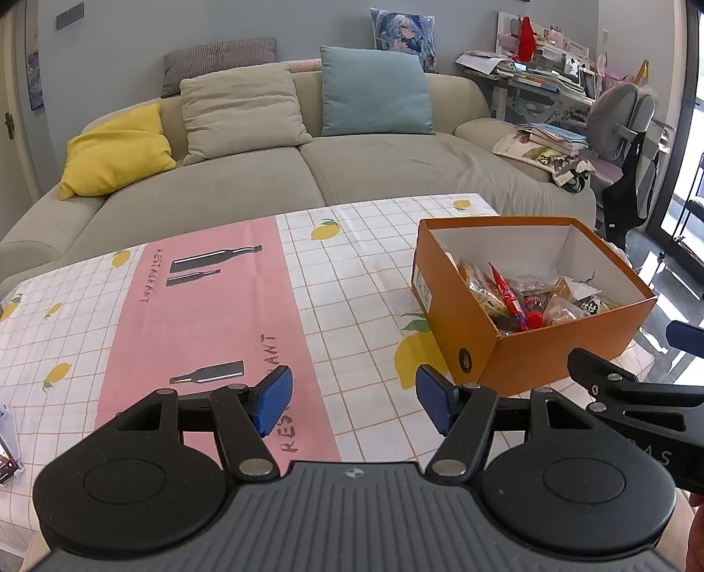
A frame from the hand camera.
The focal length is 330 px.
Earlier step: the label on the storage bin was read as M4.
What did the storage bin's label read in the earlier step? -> The storage bin's label read M4.
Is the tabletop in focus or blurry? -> Mostly in focus
i need the depth for the spot at pixel (x=520, y=160) -> Roughly 989mm.
How far away does the beige sofa at (x=307, y=176) sit from the point where this was shot? -> Roughly 832mm.
Find the real distance, not the image one, between the beige sofa at (x=307, y=176) and the orange cardboard box at (x=559, y=357). -> Roughly 741mm.
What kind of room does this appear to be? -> A living room
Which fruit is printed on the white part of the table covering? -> Lemon
